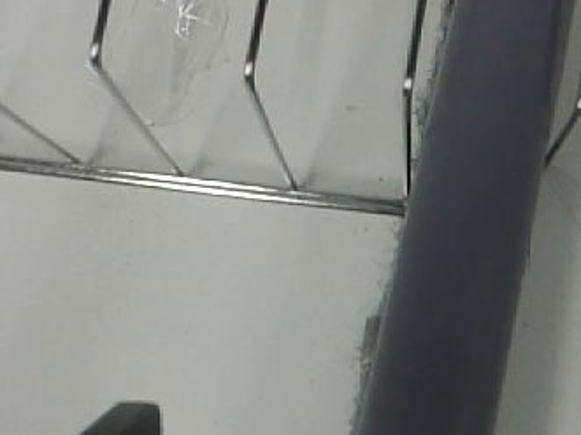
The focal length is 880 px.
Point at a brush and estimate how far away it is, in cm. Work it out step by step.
Pixel: (476, 195)
Endpoints: (394, 270), (518, 293)
Span in pixels = √((518 − 394)² + (293 − 270)²) = 126 px
Physical span ≈ 2.8 cm
Distance = focal length × physical span / span in pixels = 880 × 2.8 / 126 = 19.6 cm
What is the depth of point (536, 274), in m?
0.296
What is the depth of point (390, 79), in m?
0.308
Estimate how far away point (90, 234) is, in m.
0.305
